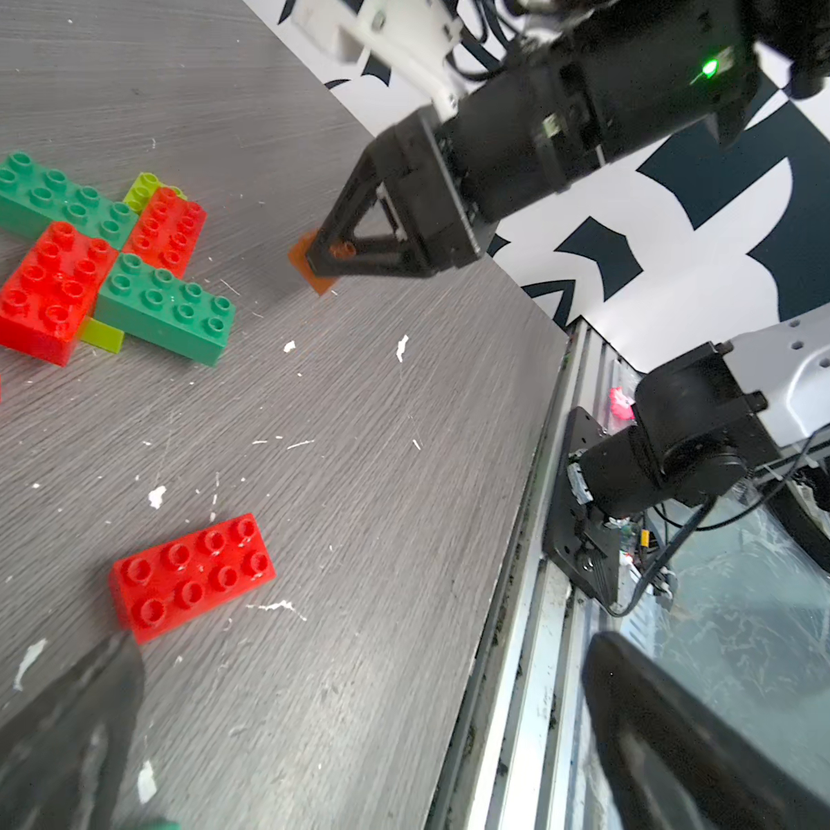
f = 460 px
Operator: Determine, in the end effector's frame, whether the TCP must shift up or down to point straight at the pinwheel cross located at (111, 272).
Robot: Up
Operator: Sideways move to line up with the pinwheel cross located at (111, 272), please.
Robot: Left 12.5 cm
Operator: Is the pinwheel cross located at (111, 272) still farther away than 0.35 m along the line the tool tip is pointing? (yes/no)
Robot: No
